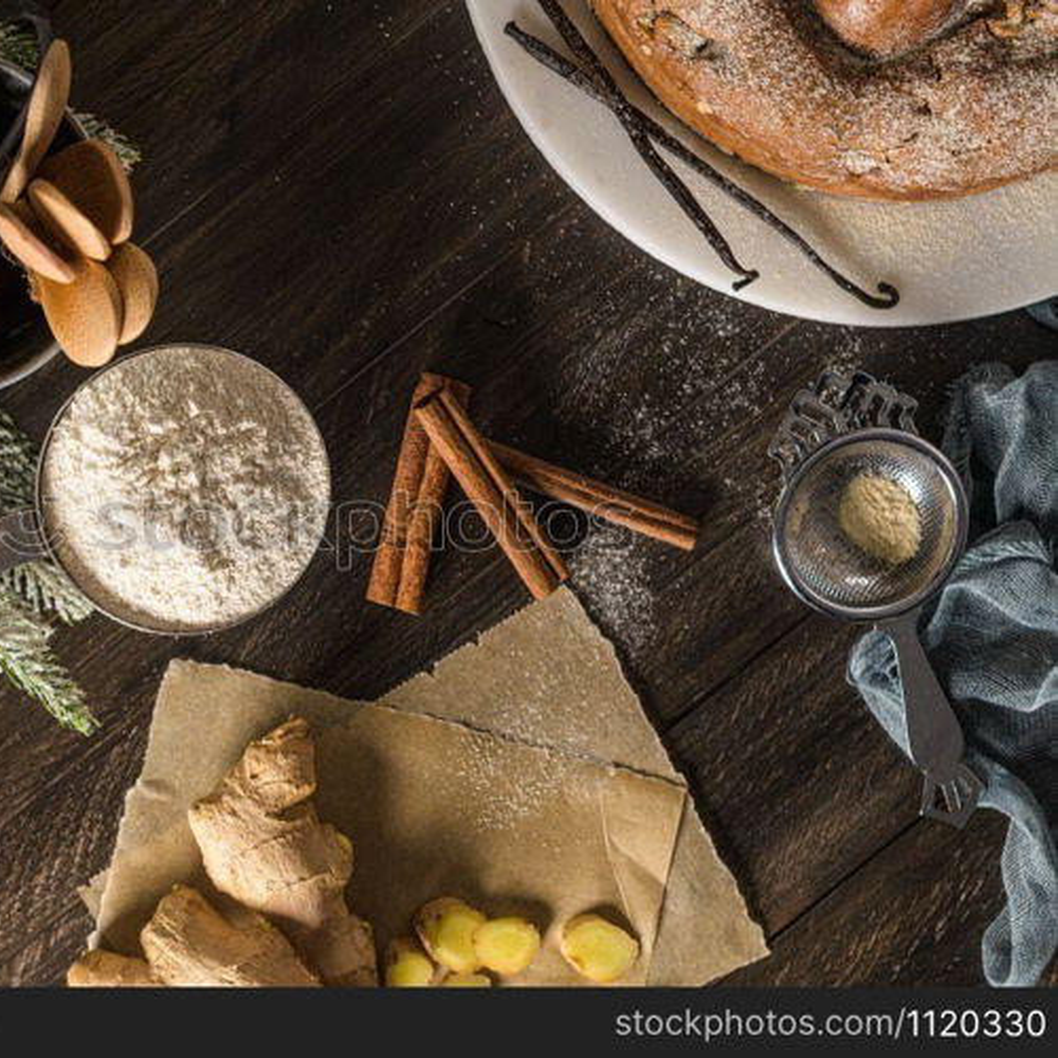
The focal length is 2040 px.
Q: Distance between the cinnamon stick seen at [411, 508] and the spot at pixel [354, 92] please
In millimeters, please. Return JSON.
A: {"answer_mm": 138}
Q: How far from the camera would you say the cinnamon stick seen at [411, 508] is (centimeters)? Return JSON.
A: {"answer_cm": 67.6}
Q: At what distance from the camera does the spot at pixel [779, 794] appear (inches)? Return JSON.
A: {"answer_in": 27.2}
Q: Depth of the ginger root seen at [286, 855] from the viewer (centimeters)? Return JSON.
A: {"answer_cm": 65.6}
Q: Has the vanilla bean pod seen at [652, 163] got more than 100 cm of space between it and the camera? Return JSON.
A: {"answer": false}
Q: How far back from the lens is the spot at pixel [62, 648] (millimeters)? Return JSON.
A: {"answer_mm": 680}
